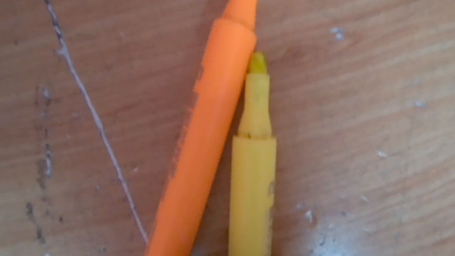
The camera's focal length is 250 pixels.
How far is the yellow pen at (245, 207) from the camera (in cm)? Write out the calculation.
True size ≈ 1.4 cm
Opposite edges: (229, 207), (272, 209)
Apparent size = √((272 - 229)² + (209 - 207)²) = 43 px
Distance = focal length · true size / apparent size = 250 · 1.4 / 43 = 8.1 cm
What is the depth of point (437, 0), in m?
0.085
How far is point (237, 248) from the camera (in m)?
0.082
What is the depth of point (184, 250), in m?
0.087
